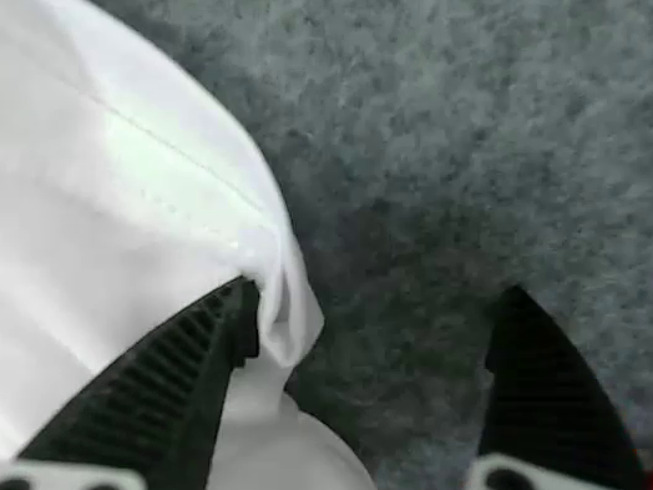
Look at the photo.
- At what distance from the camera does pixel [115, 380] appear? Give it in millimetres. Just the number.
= 94
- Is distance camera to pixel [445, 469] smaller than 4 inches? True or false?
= false
